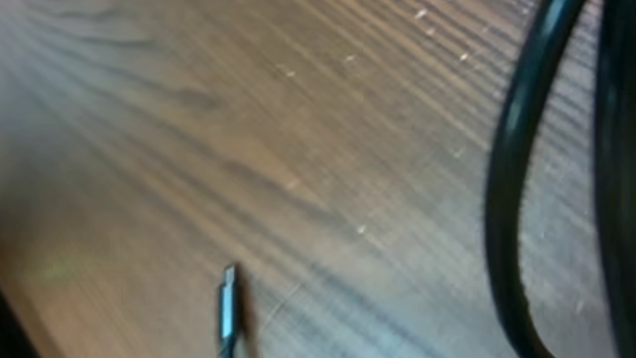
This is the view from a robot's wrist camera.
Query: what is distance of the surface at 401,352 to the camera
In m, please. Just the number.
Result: 0.180
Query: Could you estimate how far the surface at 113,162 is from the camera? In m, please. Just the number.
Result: 0.254
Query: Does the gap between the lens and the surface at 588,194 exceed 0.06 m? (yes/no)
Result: yes
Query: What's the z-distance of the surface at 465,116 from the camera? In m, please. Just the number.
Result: 0.168
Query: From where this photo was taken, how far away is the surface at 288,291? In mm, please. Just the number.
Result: 203
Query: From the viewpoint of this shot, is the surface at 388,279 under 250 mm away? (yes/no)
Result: yes
